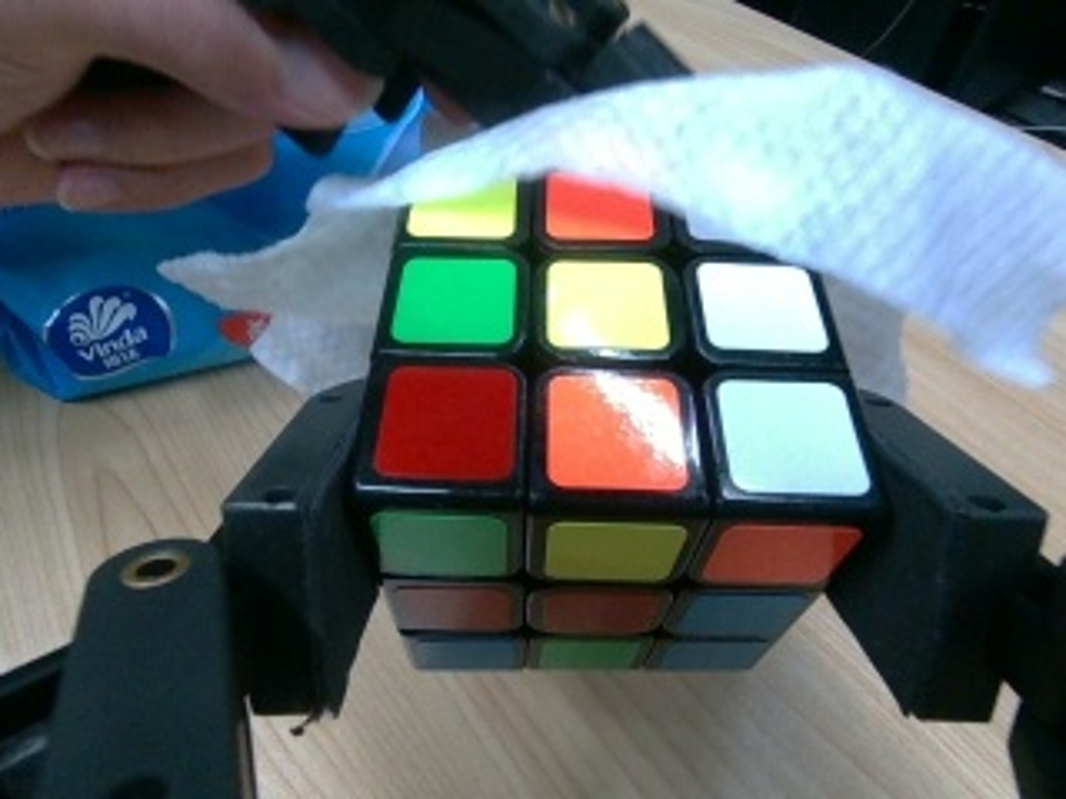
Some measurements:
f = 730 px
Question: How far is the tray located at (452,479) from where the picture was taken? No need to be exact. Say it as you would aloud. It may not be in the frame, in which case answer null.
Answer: null

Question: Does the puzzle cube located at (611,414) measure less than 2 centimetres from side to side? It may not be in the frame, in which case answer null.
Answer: No.

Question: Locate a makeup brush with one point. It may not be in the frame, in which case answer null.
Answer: null

